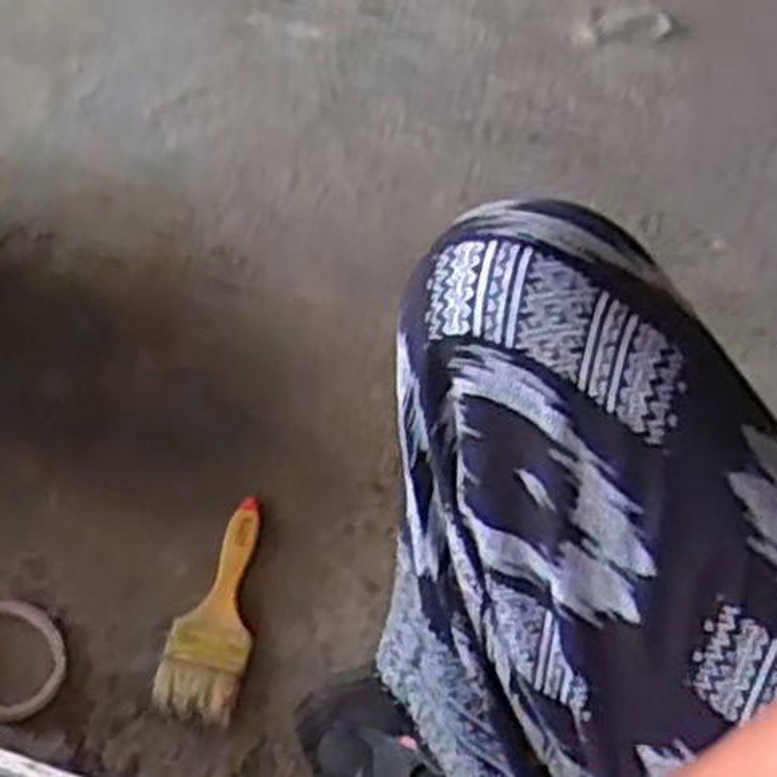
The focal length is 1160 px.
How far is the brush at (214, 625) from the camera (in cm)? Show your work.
Opposite edges: (254, 496), (184, 716)
True size across the view ≈ 16.9 cm
Apparent size = √((254 − 184)² + (716 − 496)²) = 231 px
Distance = focal length × true size / apparent size = 1160 × 16.9 / 231 = 84.9 cm
